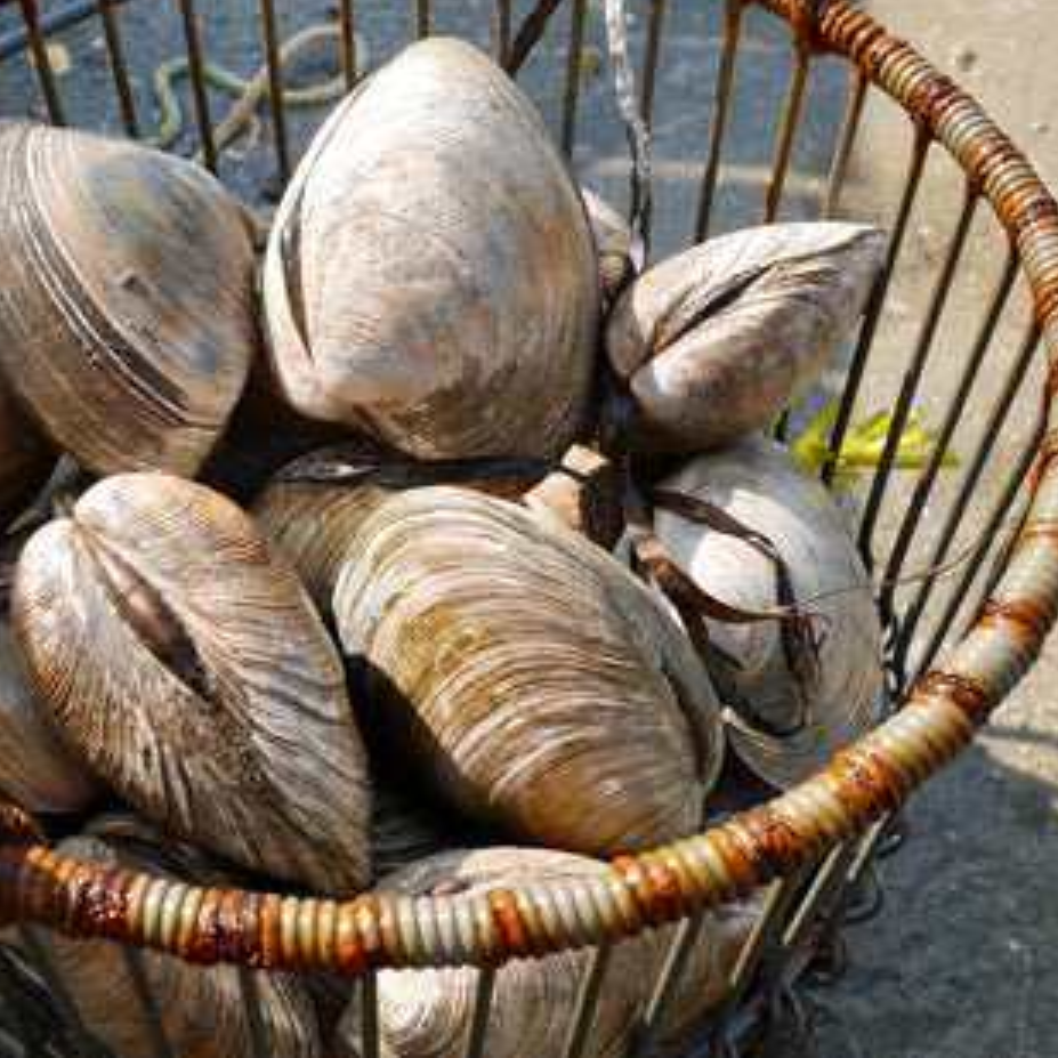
Input: Camera-to-clam at (x=436, y=268) range, in inches? No need to be exact. Just the number.
Output: 21
Input: How long would a straight line from the metal rod at (x=915, y=364) to the clam at (x=436, y=268) be, in inches? No need to be exact. Just the number.
Output: 5
Input: Please tell me the depth of the metal rod at (x=915, y=364) as seen from the camera. (in inches) No need to be exact. Just the number.
Output: 22
Input: the depth at the spot at (x=224, y=39), in inches? No need to be exact. Just the number.
Output: 35
Input: Between the spot at (x=1035, y=761) and the spot at (x=145, y=751), what's closest to the camera?
Output: spot at (x=145, y=751)
